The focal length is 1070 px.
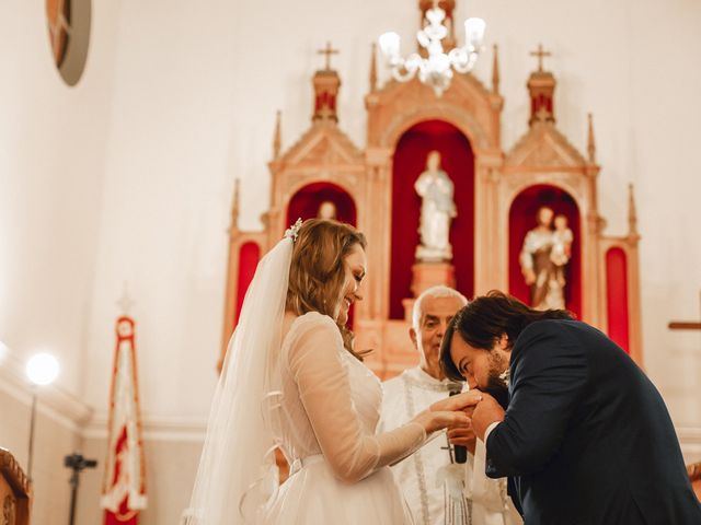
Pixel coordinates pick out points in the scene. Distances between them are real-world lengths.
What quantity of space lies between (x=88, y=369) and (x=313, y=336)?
6.24 metres

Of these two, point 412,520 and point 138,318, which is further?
point 138,318

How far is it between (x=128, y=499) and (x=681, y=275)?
16.2 ft

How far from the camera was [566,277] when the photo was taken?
29.4 ft

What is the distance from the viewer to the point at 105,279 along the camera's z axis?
9422 millimetres

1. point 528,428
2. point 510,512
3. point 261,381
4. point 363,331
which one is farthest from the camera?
point 363,331

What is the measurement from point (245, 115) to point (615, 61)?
341 centimetres

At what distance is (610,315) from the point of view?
28.7 feet

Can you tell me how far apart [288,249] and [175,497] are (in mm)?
5583

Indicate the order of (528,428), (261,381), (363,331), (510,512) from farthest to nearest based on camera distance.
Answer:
(363,331), (510,512), (261,381), (528,428)

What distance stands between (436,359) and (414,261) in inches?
157

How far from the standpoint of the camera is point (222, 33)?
33.1ft

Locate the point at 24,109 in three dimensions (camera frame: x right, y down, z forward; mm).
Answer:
(-2345, -1100, 7672)

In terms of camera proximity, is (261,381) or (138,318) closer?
(261,381)

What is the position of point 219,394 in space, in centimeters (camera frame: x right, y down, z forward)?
(-47, 47, 379)

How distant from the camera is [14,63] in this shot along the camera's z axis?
7473mm

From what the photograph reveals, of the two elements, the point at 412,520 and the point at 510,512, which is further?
the point at 510,512

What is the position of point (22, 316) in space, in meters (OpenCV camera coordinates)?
(-2.34, 0.39, 7.61)

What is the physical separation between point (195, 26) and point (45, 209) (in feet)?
9.27

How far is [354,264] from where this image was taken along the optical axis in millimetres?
3623

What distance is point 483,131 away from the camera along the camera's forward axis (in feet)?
30.1

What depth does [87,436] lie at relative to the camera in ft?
29.3

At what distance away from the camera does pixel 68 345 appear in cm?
880
